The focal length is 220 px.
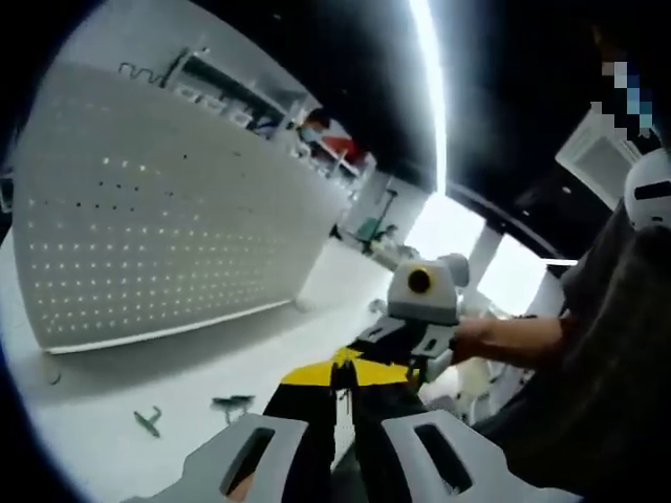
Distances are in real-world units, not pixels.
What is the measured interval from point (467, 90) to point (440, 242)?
12.344 ft

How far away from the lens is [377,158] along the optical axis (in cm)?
530.5

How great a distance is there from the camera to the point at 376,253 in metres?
3.549

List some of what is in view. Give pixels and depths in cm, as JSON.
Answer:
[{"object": "white pegboard", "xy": [157, 241], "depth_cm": 22.9}]

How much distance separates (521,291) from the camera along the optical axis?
13.563ft

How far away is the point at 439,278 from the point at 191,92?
226.9 cm

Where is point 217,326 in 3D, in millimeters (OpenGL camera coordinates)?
(-257, -149, -408)

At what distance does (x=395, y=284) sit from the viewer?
225 mm

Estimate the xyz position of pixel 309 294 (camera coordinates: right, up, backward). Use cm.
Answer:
(-10.4, -14.0, -78.9)

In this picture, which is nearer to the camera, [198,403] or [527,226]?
[198,403]

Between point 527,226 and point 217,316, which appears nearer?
point 217,316

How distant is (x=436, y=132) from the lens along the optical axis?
2628 millimetres

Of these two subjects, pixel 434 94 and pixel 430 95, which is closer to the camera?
pixel 434 94

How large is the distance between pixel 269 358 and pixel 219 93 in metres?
2.862

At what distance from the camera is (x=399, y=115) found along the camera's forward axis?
10.351 ft

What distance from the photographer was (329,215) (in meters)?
0.600

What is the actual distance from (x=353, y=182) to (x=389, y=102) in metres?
2.192

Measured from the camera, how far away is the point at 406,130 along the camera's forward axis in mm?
3510
